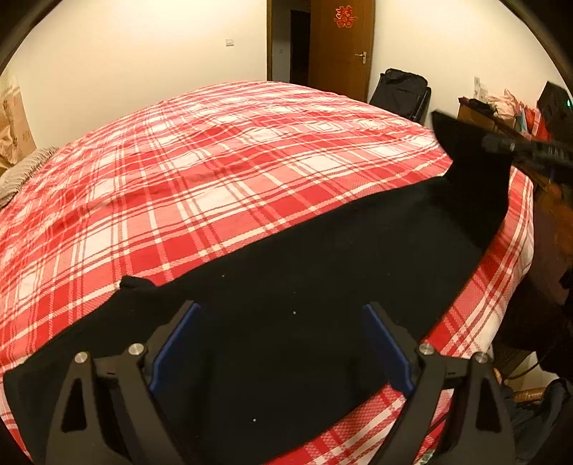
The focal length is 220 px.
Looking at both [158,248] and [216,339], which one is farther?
[158,248]

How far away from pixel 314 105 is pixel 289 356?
726 millimetres

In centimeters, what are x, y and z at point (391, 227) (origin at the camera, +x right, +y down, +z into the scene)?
(11.5, -1.7, 20.4)

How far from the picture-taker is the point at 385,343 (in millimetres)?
78

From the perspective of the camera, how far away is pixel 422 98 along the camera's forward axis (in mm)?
1410

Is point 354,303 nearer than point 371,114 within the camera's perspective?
Yes

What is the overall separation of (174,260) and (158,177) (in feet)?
0.632

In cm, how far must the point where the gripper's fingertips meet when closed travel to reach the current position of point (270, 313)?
2.6

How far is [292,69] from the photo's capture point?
3297 mm

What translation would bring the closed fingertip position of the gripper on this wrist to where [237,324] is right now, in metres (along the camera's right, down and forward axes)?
(-0.029, 0.022, 0.013)

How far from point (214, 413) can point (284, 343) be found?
6.9 centimetres

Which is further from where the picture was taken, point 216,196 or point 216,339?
point 216,196

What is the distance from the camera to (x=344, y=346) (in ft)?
0.451

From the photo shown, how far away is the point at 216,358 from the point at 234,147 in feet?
1.160

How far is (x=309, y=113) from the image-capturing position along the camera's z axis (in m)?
0.533

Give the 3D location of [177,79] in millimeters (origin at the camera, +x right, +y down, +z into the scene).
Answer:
(-976, -1576, 1474)

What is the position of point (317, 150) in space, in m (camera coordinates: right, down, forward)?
(0.064, -0.161, 0.348)

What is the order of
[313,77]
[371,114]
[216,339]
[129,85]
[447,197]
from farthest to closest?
[313,77] → [129,85] → [371,114] → [447,197] → [216,339]

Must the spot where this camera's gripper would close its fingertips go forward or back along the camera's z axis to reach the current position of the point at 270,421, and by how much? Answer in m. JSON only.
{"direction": "back", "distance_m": 0.027}

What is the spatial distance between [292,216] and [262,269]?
0.281 ft

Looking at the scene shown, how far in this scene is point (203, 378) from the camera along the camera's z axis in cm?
11.8

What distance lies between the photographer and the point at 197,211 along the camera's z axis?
0.244 meters

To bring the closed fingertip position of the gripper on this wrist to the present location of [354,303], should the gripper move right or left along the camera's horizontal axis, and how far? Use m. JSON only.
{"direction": "right", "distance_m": 0.058}

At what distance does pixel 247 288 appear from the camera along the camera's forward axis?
6.33 inches

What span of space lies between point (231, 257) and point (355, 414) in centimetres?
15.8

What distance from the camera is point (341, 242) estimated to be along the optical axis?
0.193 meters

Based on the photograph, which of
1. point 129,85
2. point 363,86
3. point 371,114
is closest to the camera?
point 371,114
